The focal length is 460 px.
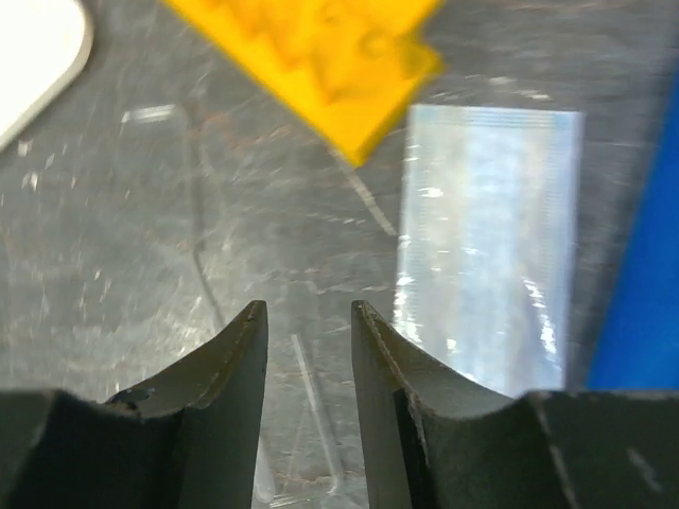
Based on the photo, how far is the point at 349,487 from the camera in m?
0.27

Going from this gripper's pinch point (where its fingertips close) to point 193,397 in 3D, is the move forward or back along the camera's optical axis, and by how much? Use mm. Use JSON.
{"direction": "back", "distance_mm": 78}

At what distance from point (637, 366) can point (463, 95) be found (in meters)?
0.17

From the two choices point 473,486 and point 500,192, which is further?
point 500,192

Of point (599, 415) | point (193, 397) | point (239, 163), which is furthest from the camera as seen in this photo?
point (239, 163)

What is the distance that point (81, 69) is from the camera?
0.962ft

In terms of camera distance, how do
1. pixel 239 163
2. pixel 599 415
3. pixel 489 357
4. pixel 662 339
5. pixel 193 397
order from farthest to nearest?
pixel 239 163 → pixel 489 357 → pixel 662 339 → pixel 193 397 → pixel 599 415

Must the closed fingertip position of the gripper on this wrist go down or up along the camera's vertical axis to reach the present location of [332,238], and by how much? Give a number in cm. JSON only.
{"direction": "up", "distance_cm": 2.7}

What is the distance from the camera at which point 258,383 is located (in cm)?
11.6

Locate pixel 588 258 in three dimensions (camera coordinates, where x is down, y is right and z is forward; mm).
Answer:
(2, 139, 264)

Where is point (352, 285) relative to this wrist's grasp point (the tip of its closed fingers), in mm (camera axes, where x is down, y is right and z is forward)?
(1, 18, 125)

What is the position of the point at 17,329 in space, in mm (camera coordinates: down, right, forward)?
(50, -214, 290)

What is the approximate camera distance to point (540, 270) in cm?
26.4

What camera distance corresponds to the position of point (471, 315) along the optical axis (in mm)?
265

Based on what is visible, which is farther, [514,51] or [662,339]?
[514,51]

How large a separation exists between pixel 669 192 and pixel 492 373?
0.13 metres

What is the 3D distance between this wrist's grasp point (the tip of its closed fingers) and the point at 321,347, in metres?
0.13

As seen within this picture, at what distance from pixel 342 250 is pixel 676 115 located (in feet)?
0.64

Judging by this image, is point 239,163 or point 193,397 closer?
point 193,397

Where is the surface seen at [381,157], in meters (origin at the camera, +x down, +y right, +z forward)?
(-0.058, 0.025, 0.277)

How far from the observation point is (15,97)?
0.29m

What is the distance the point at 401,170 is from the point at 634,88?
0.453ft

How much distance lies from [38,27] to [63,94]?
0.05 meters

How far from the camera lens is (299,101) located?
0.883 feet

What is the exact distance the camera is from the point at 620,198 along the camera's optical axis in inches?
10.44

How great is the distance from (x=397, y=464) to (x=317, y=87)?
239mm

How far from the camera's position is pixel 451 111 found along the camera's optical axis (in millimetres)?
272
